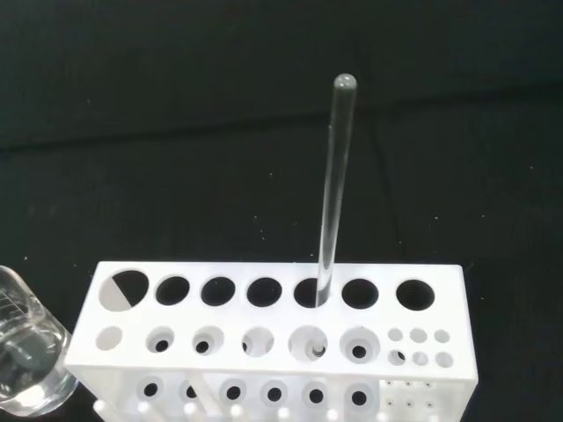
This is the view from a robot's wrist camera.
100 cm — is pixel (39,107) closer than that to the camera? Answer: yes
Please identify which of pixel (70,292) and the rack at (273,339) is nearest the camera. Answer: the rack at (273,339)
Where along the depth axis is pixel (449,136), counting from the camera? Answer: 51.4 cm
Which is nearer to the camera, would you say: pixel (99,67) or pixel (493,316)? Answer: pixel (493,316)
I want to know how far pixel (77,393) is from the camera. Answer: 39.0 cm
